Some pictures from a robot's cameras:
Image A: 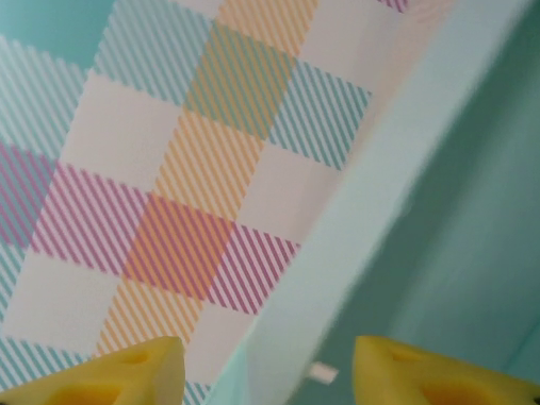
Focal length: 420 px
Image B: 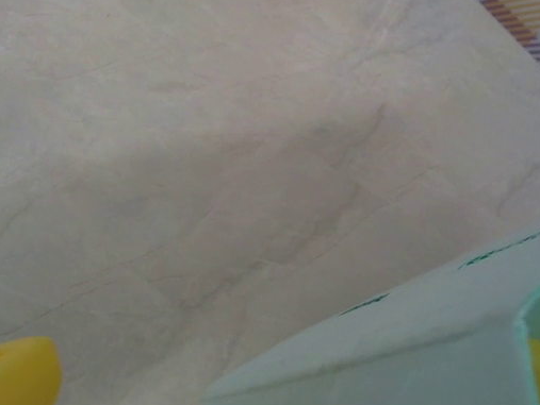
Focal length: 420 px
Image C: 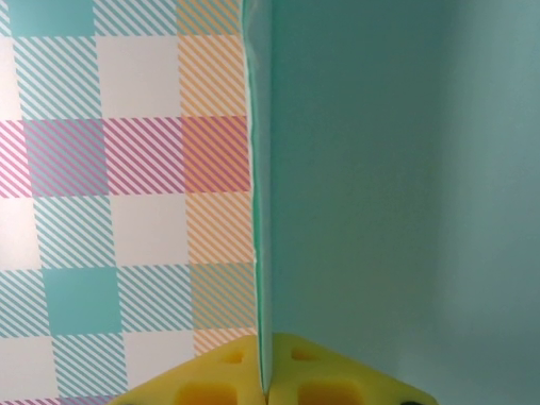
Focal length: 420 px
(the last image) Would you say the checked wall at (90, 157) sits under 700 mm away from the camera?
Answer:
Yes
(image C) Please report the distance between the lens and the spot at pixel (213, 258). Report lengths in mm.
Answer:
507 mm
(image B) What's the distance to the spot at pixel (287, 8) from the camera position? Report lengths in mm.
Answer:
396 mm
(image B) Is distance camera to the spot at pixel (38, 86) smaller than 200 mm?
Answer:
No
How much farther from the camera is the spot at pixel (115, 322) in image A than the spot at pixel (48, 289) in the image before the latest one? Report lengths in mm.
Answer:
195 mm
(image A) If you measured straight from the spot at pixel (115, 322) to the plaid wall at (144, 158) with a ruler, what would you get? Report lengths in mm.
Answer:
165 mm
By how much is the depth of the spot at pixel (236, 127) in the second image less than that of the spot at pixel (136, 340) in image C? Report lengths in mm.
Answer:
217 mm
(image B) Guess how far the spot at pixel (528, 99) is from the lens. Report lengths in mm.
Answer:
425 mm
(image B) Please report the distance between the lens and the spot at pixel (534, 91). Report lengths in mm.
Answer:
436 mm
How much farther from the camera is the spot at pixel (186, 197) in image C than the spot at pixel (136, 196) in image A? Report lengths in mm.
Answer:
90 mm
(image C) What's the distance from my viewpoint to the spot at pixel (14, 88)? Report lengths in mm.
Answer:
453 mm
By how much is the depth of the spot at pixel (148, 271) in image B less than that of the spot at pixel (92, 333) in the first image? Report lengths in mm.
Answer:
174 mm
